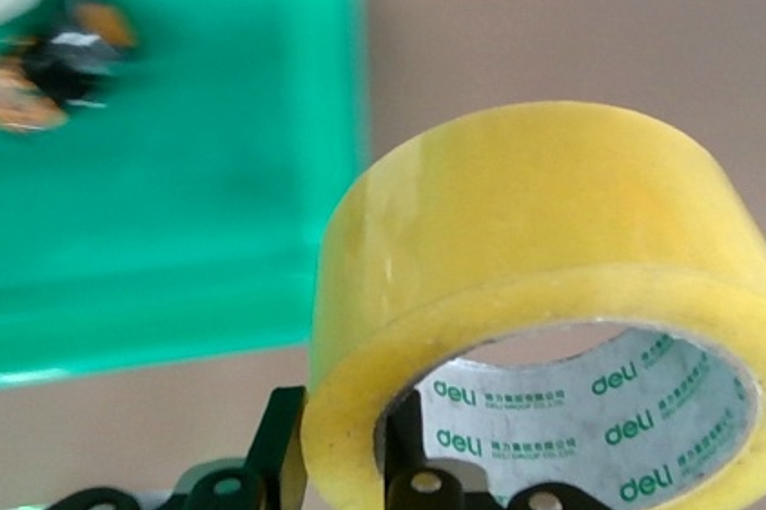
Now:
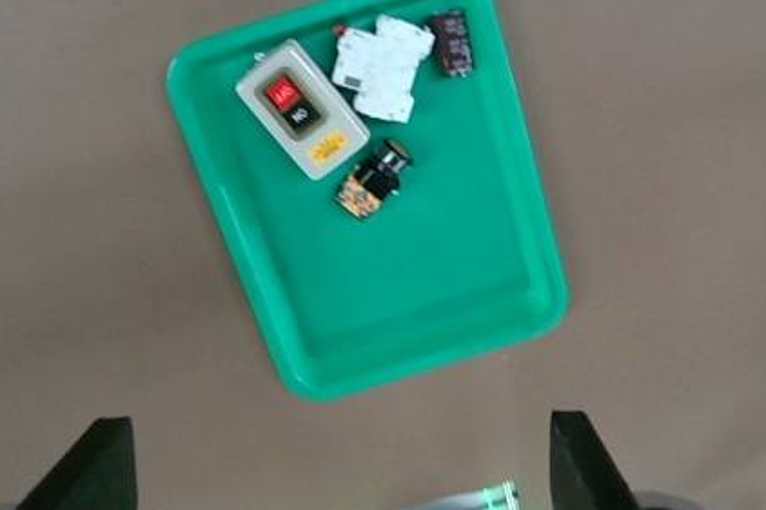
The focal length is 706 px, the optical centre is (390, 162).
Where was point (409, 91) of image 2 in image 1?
out of view
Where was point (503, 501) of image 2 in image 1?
hidden
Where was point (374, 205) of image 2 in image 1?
[52, 119]
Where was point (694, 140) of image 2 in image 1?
[611, 110]
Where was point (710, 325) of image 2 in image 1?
[543, 342]
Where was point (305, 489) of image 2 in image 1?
out of view
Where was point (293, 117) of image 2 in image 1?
out of view
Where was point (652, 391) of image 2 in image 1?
hidden
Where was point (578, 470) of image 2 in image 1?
on the gripper
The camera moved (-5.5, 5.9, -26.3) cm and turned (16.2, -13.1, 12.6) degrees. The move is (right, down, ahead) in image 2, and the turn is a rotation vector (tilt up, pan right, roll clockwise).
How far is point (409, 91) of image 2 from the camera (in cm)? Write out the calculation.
Same point in image 1: out of view, so can't triangulate
Depth by eye: about 55.4 cm
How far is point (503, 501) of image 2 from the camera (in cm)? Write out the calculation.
Same point in image 1: hidden, so can't triangulate
Depth by eye: about 70.3 cm
